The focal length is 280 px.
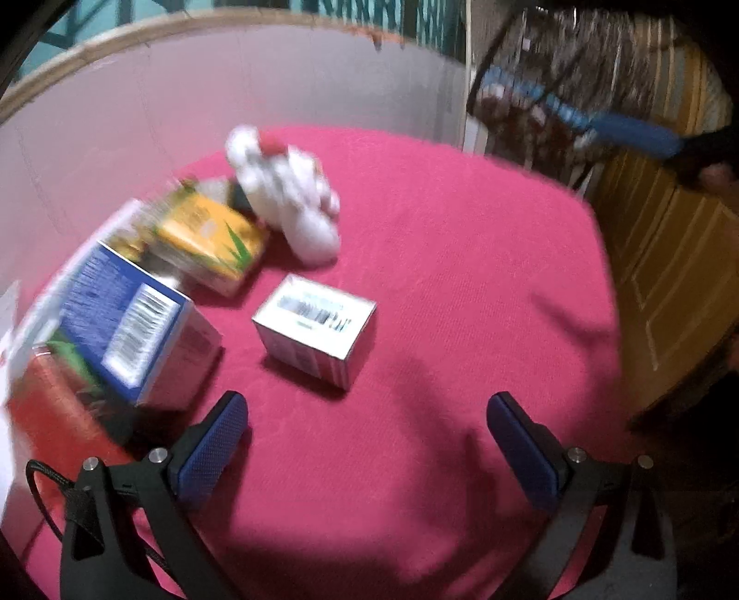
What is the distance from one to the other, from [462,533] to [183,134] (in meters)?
0.58

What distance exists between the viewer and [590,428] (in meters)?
0.14

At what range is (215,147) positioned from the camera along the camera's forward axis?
398 mm

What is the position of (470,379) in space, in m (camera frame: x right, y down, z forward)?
(0.066, 0.043, 0.169)

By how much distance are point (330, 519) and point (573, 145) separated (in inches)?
50.50

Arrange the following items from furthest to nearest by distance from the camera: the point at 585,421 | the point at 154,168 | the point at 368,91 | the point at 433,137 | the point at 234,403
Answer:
1. the point at 433,137
2. the point at 368,91
3. the point at 154,168
4. the point at 585,421
5. the point at 234,403

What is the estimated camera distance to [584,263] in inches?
9.54

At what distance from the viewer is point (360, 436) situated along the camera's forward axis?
146mm

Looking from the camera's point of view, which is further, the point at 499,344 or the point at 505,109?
the point at 505,109

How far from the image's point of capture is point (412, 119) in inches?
39.97

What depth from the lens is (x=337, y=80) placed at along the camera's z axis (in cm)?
56.5

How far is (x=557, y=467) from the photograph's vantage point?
6.0 cm

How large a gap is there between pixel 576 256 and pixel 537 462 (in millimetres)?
274

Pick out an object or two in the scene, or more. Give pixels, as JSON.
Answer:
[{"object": "blue box", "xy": [134, 332]}, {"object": "small silver box", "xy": [317, 321]}, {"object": "orange box", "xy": [213, 235]}]

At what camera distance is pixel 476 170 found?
328 mm

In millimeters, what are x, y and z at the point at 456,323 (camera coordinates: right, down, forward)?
(63, 9, 196)

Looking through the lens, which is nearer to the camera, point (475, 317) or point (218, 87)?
point (475, 317)

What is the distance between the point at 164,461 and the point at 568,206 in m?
0.47
